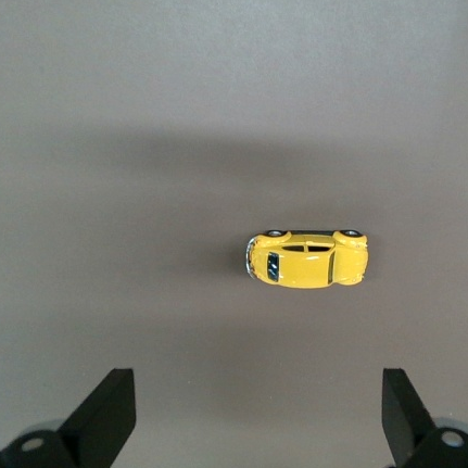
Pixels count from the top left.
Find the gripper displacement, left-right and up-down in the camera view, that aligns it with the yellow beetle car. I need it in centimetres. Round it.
3 centimeters to the right and 1 centimeter up to line up with the yellow beetle car.

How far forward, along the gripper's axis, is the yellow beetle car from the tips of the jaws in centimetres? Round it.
Around 19 centimeters to go.

